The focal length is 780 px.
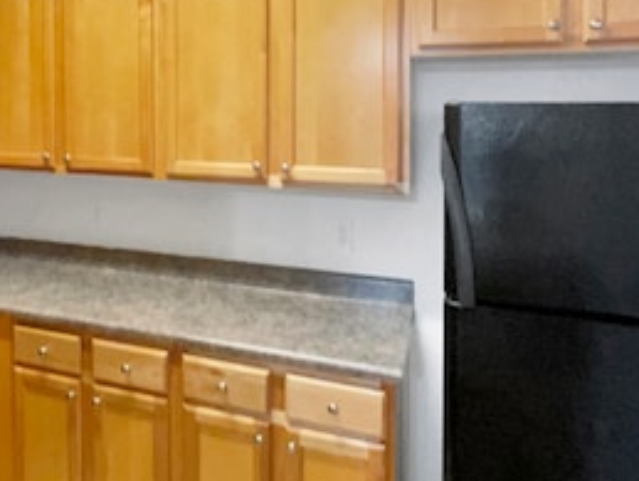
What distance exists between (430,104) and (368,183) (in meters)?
0.47

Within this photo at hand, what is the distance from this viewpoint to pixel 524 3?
7.86 feet

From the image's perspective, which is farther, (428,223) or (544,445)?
(428,223)

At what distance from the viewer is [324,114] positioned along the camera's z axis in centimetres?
258

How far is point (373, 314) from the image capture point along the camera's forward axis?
2.78 metres

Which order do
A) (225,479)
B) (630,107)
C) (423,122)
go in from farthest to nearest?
1. (423,122)
2. (225,479)
3. (630,107)

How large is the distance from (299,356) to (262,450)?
34 centimetres

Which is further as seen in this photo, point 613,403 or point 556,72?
point 556,72

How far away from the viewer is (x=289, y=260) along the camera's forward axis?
3.00 metres

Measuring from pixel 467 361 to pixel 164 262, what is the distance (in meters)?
1.59

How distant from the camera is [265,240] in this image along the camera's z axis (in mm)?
3025

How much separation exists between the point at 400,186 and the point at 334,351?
562mm

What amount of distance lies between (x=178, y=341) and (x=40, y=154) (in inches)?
41.1

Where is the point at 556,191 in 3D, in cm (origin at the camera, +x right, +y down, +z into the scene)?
(50, -10, 183)

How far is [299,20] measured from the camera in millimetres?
2596

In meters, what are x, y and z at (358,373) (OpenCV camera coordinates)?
(0.11, 0.38, 2.23)

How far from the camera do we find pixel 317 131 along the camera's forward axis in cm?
259

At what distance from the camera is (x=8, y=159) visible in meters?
2.98

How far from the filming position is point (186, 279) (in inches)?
122

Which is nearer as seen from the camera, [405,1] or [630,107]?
[630,107]

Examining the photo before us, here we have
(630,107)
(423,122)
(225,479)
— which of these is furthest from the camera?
(423,122)

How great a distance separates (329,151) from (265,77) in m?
0.33

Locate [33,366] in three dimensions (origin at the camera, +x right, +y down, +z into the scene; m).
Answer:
(-1.02, 0.44, 2.64)
